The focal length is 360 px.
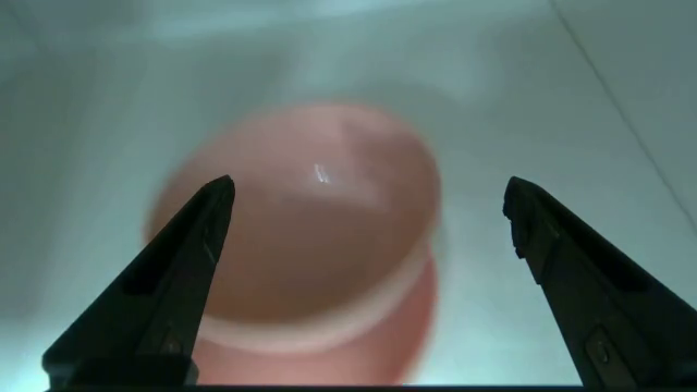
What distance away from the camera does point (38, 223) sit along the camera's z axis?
284 mm

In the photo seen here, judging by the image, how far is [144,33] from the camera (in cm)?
45.9

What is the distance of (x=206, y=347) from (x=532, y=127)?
25.3 cm

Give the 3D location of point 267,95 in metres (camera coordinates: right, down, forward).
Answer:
(-0.075, -0.097, 0.333)

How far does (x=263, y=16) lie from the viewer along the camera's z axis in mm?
430

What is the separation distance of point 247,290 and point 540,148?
0.213 m

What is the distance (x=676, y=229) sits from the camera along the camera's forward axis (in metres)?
0.189

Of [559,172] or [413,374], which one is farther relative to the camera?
[559,172]

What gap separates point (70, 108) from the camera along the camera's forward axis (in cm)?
37.7

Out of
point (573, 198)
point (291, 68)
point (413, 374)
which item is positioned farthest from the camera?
point (291, 68)

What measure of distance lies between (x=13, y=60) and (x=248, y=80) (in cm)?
36.1

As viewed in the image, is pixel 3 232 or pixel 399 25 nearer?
pixel 3 232

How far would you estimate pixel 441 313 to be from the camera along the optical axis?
0.188 meters

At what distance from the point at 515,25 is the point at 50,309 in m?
0.444

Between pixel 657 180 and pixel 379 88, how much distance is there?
20.7 cm

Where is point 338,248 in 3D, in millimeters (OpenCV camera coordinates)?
(-5, 33, 224)

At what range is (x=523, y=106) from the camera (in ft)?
0.866

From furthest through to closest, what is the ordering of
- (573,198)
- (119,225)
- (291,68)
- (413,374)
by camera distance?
(291,68) → (119,225) → (573,198) → (413,374)

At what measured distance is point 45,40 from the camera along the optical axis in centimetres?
47.5

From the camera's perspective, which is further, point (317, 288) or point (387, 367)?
point (317, 288)

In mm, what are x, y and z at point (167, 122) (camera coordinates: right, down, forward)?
(-171, -72, 333)

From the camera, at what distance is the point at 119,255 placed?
0.252 m

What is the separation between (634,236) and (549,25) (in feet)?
0.741
